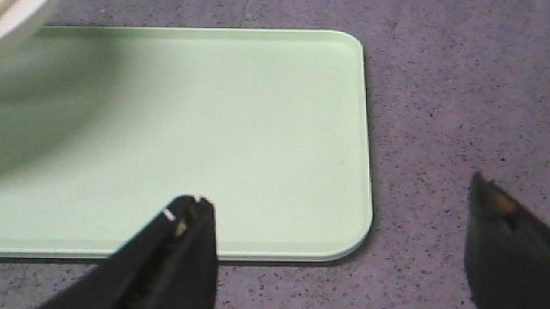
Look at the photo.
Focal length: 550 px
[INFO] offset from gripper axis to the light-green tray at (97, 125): 0.191m left, then 0.124m down.
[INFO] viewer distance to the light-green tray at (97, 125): 0.456m.
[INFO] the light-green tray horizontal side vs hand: Left.
